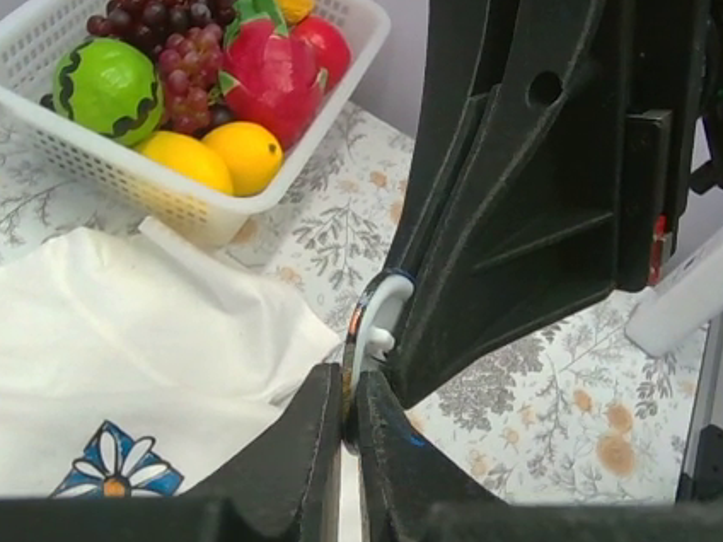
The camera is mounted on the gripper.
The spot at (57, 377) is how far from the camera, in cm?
48.0

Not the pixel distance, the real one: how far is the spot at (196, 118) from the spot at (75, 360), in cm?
23.0

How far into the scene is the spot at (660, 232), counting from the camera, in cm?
18.8

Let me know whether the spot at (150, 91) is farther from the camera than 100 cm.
nope

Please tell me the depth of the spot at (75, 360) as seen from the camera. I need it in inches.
19.4

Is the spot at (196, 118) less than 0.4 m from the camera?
nope

